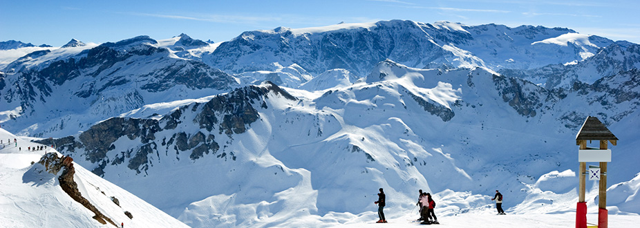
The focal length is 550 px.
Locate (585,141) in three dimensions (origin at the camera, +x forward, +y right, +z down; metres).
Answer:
(24.97, 12.09, 1.24)

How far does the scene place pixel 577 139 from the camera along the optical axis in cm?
2467

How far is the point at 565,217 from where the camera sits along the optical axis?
37.2 metres

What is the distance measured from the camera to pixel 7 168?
4603cm

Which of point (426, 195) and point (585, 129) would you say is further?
point (426, 195)

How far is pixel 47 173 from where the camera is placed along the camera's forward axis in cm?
4556

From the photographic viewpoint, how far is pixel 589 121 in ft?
82.2

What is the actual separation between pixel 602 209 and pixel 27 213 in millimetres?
37661

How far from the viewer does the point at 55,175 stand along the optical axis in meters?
45.7

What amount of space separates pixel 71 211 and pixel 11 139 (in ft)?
92.7

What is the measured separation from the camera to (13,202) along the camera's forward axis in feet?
134

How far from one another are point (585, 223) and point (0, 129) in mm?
77654

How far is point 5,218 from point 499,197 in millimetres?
38663

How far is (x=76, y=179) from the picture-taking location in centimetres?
4909

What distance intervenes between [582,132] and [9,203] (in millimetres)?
38725

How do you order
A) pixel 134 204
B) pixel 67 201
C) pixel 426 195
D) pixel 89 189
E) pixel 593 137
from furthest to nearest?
1. pixel 134 204
2. pixel 89 189
3. pixel 67 201
4. pixel 426 195
5. pixel 593 137

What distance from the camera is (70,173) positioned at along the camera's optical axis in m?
46.6

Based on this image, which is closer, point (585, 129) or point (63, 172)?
point (585, 129)

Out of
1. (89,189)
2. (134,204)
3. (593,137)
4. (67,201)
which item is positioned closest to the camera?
(593,137)

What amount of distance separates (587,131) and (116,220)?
134 ft

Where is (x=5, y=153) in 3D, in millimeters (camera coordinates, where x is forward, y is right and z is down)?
(53125, -30465, 3846)

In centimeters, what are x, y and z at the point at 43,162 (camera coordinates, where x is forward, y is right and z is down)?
(4597, -2318, 402)

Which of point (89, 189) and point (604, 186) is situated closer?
point (604, 186)
